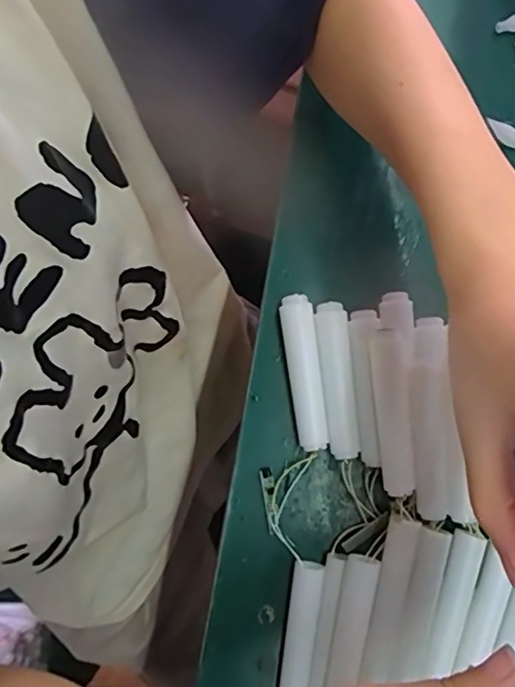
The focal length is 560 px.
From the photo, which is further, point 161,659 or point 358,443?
point 161,659

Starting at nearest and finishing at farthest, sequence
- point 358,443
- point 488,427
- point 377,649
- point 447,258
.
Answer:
point 488,427 → point 447,258 → point 377,649 → point 358,443

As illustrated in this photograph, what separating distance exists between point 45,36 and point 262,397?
0.684 feet

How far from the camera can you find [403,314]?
1.080 feet

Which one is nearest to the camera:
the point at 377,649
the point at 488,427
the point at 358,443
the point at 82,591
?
the point at 488,427

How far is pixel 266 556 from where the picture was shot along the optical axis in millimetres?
320

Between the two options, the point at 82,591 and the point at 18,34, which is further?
the point at 82,591

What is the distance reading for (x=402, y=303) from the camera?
12.99 inches

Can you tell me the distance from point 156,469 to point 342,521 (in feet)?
0.634

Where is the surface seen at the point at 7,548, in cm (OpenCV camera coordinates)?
(-14.3, 11.8, 33.3)

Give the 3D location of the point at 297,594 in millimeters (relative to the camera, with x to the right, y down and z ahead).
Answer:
(22, 137, 307)

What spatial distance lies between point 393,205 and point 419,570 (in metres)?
0.216

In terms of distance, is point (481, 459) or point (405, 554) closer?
point (481, 459)

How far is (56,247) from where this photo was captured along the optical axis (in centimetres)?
25.7

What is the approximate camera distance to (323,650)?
0.294m

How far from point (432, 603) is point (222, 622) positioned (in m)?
0.115

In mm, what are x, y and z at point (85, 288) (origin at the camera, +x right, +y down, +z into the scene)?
(-88, -28, 294)

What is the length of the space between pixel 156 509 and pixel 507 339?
0.386 m

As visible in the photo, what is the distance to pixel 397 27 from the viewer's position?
26.7 centimetres

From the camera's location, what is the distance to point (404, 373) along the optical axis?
30.6cm

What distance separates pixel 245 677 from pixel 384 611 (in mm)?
81

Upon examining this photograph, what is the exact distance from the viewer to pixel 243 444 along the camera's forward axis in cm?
32.8

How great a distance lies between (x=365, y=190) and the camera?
1.167 ft
